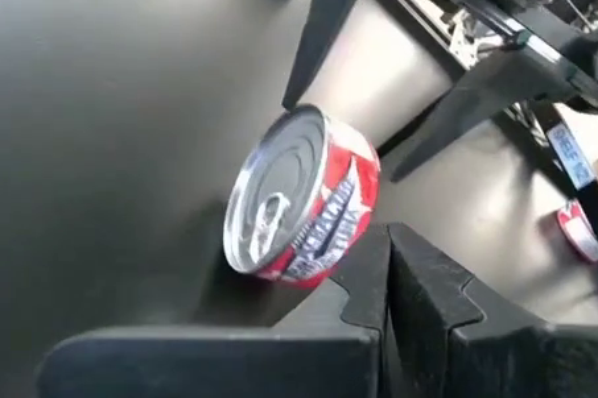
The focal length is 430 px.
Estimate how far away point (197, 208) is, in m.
0.221
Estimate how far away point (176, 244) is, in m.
0.203
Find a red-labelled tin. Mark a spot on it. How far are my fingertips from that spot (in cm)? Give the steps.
Where the fingertips would meet: pixel (391, 244), depth ≈ 11.0 cm
Red-labelled tin: pixel (302, 198), depth ≈ 16.3 cm
Forward = object depth − fingertip depth = 16.3 − 11.0 = 5.3 cm
Right of the fingertips ≈ -2.9 cm
Down from the fingertips ≈ -0.8 cm
Straight-line distance = √(forward² + right² + down²) = √(5.3² + (-2.9)² + (-0.8)²) = 6.1 cm
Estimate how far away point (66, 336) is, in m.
0.154
